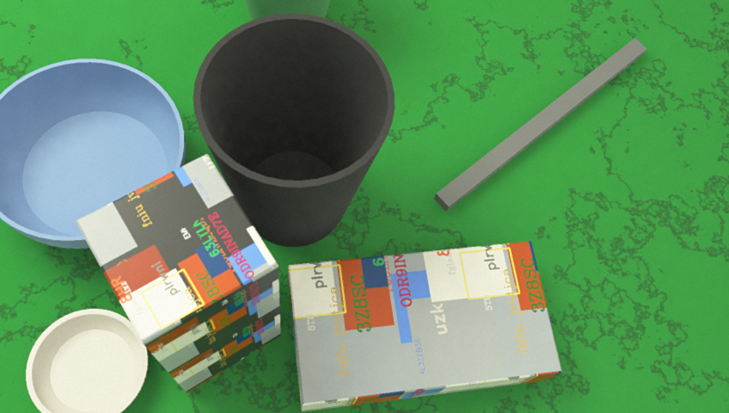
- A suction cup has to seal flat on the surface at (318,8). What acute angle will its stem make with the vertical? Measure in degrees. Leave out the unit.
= 82
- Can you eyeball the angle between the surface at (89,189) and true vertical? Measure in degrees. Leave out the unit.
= 90
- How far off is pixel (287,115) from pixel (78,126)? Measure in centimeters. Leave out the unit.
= 12.2
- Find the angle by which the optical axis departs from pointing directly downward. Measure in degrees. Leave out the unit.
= 23
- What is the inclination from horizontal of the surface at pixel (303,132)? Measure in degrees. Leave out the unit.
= 83
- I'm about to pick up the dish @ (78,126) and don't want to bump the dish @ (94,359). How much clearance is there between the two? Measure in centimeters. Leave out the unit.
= 3.1
